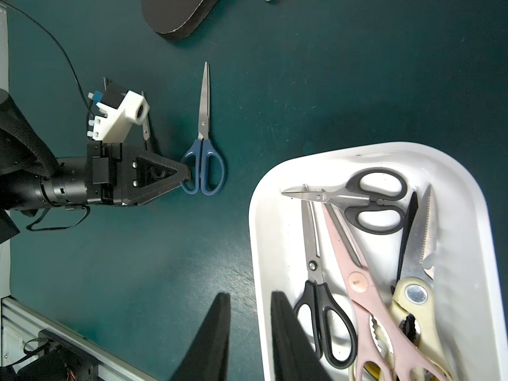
- Forward distance along the gripper's axis, fingertips to the white storage box at (273,231)?
- 127 mm.
- For this frame, decide whether the end effector is aligned with the white storage box at (273,231) to within 30 mm.
- No.
